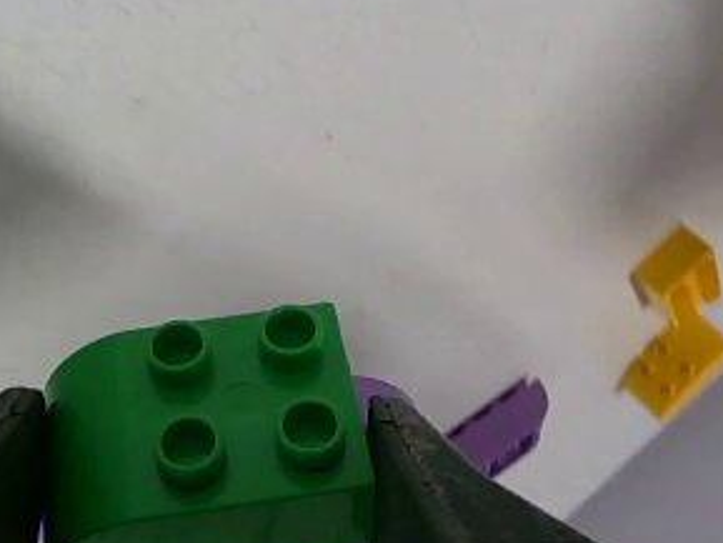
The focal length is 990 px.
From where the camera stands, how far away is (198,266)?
0.824 feet

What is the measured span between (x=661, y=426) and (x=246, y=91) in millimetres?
655

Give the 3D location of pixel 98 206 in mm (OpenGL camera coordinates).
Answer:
(-58, 14, -211)

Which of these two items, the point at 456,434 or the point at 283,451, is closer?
the point at 283,451

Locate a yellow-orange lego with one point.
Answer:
(679, 321)

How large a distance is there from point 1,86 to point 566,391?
17.04 inches

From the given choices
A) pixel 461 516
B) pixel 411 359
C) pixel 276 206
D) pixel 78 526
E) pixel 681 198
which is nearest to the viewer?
pixel 461 516

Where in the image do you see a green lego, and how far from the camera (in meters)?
[206,441], 0.129 meters

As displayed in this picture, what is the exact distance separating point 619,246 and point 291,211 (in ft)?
0.744

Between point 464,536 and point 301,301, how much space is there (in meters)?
0.209

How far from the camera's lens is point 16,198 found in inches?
7.62

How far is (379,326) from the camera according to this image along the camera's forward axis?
34.5 centimetres

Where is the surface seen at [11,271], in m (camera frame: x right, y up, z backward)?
(-0.076, 0.000, -0.207)

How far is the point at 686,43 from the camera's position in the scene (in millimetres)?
348

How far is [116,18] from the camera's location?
0.181 m

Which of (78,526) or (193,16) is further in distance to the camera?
(193,16)

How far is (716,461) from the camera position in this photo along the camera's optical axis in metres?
0.840

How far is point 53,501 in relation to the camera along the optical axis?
5.16 inches

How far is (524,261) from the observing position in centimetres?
38.8
